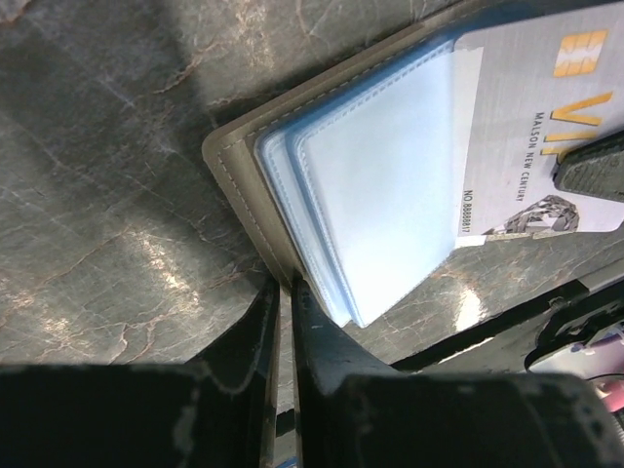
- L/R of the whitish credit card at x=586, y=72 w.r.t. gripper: Right.
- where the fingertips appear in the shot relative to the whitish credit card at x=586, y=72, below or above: Below.
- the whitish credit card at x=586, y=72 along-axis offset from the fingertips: 0.5 in.
